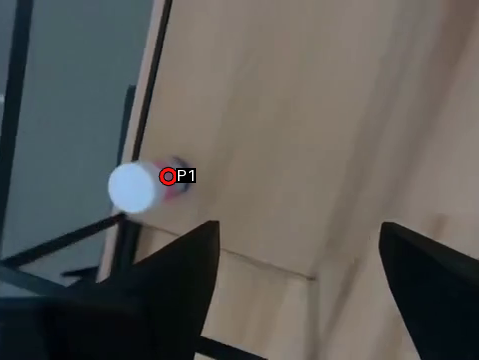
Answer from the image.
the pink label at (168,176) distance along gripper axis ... 153 mm.
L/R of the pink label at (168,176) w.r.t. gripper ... Left.
